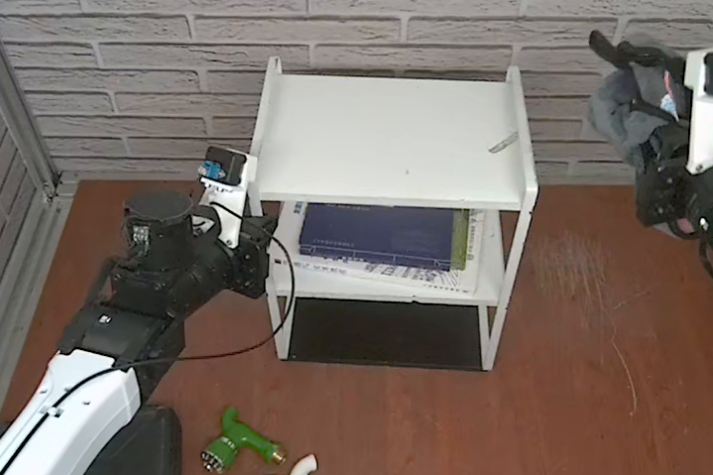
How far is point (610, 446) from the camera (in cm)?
93.2
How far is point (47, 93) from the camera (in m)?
1.128
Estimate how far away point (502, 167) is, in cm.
76.8
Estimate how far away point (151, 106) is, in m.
1.151
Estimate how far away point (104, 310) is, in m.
0.593
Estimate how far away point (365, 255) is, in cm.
86.4
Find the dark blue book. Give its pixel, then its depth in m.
(411, 236), 0.886 m
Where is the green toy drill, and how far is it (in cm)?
(220, 454), 88.6 cm
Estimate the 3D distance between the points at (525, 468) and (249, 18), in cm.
72.2
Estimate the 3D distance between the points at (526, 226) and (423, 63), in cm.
43.4
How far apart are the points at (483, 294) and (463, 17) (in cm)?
42.0
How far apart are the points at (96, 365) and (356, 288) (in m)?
0.395
